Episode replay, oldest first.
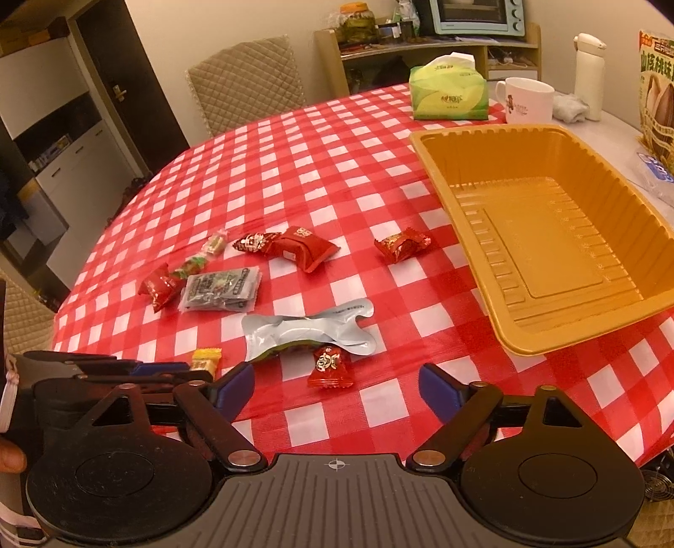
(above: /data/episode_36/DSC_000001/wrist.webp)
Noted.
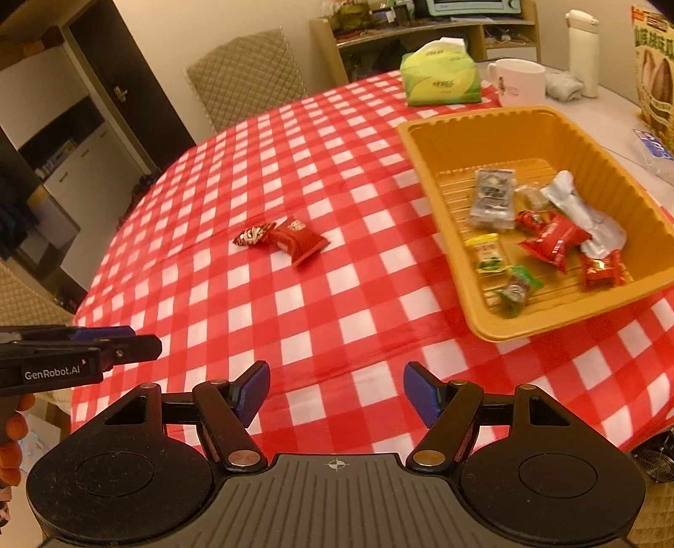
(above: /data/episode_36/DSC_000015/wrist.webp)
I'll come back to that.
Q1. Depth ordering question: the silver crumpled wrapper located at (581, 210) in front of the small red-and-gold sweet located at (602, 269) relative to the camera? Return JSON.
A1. {"result": false}

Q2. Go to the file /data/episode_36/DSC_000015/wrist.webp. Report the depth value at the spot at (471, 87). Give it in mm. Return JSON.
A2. {"result_mm": 408}

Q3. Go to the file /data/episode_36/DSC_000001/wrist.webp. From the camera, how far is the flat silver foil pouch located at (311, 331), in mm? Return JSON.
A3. {"result_mm": 232}

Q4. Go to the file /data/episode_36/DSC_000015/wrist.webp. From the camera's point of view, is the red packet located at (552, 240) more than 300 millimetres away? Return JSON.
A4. {"result": false}

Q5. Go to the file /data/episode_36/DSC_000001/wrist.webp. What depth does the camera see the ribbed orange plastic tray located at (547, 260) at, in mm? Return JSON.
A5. {"result_mm": 244}

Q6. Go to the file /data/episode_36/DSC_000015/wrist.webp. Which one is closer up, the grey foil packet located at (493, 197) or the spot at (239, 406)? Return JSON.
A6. {"result": "spot at (239, 406)"}

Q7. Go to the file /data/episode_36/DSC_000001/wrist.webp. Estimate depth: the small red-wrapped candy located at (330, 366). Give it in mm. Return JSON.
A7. {"result_mm": 214}

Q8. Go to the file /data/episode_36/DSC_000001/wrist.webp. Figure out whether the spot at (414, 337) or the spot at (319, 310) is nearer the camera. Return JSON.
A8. {"result": "spot at (414, 337)"}

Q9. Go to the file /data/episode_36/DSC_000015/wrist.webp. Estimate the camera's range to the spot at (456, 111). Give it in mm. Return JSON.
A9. {"result_mm": 424}

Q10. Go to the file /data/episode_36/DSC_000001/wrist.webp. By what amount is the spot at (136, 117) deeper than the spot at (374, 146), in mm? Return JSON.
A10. {"result_mm": 1849}

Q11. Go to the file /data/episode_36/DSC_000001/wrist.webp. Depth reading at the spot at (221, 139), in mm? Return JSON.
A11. {"result_mm": 633}

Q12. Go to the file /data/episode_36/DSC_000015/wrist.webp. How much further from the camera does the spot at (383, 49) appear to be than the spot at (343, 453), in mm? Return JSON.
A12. {"result_mm": 915}

